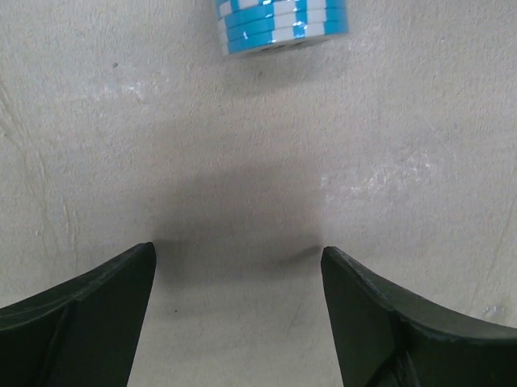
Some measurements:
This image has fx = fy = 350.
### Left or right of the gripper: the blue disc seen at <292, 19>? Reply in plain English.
The blue disc seen at <292, 19> lies to the gripper's right.

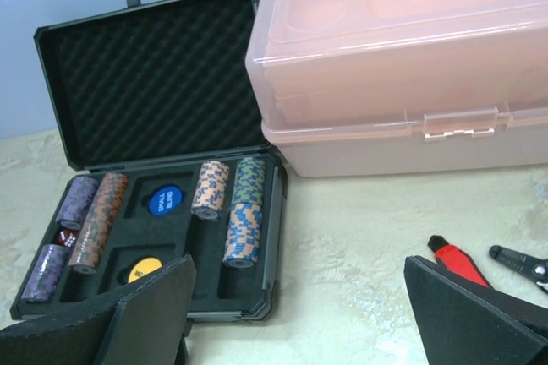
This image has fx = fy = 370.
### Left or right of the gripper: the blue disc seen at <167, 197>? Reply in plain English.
The blue disc seen at <167, 197> lies to the gripper's left.

